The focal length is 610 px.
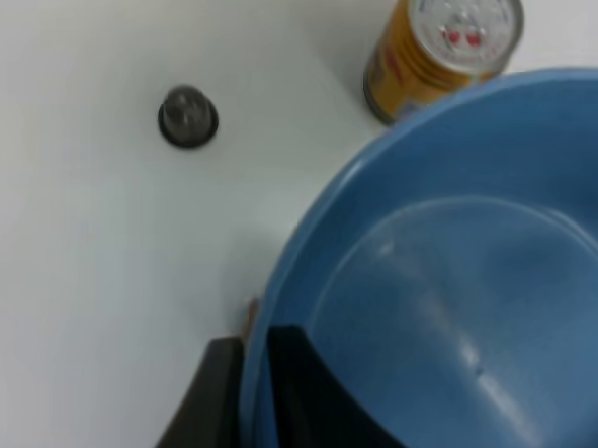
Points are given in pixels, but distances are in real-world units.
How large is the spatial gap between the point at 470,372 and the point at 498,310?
0.017 meters

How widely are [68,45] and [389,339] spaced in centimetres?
30.9

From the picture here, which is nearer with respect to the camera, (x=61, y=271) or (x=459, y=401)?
(x=459, y=401)

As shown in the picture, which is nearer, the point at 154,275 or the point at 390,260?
the point at 390,260

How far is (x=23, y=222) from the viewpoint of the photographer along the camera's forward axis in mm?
352

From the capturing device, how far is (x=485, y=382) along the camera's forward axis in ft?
0.515

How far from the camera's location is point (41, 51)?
1.231ft

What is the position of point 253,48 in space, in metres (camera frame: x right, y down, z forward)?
(-0.029, -0.111, 0.389)

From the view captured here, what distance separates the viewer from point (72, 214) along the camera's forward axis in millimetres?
356

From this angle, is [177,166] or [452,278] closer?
[452,278]

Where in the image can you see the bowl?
(458, 297)

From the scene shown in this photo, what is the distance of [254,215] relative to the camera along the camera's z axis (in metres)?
0.367

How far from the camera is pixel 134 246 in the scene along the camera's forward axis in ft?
1.166

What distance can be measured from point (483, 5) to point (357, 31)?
0.330ft

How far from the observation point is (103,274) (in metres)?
0.350

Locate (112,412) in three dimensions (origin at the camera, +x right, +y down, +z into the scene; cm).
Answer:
(-10.0, 10.1, 33.6)

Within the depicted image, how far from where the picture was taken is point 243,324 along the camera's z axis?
1.156 ft

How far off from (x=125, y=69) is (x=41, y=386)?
0.190m
